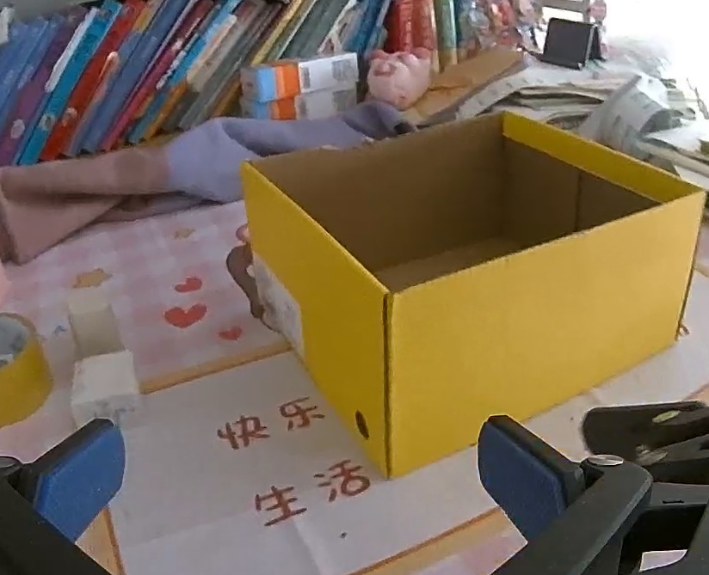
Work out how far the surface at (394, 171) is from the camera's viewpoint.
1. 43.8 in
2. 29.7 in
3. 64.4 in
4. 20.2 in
4. 20.2 in
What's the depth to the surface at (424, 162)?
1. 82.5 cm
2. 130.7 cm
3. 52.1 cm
3. 52.1 cm
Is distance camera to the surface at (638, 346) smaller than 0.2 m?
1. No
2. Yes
1. No
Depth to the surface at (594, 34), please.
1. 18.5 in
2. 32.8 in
2. 32.8 in
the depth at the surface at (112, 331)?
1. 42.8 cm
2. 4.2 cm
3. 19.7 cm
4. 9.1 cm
1. 42.8 cm
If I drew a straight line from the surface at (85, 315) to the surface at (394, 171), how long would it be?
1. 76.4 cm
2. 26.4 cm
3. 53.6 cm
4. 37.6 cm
2. 26.4 cm
